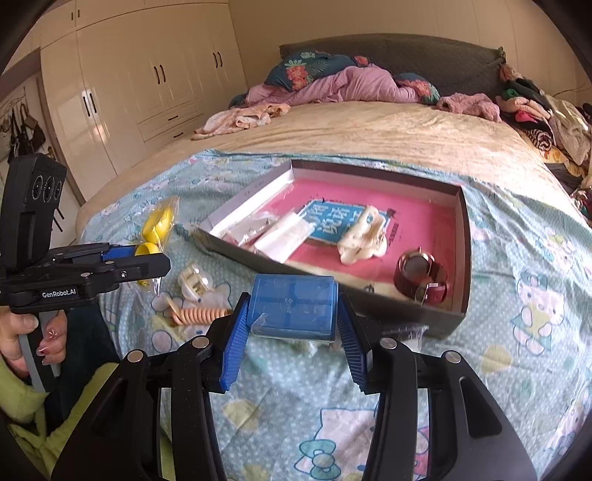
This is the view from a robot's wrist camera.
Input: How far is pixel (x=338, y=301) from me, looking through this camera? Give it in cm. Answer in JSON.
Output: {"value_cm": 10.5}
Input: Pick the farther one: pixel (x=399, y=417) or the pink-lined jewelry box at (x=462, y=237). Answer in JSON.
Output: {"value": "pink-lined jewelry box at (x=462, y=237)"}
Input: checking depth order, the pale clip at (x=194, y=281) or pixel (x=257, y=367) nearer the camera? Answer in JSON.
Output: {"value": "pixel (x=257, y=367)"}
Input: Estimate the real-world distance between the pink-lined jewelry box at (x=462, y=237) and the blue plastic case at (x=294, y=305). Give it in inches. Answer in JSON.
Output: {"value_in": 8.7}
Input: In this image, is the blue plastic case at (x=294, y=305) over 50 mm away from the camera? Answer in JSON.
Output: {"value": true}
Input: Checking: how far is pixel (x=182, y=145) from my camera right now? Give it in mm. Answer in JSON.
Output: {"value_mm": 1016}
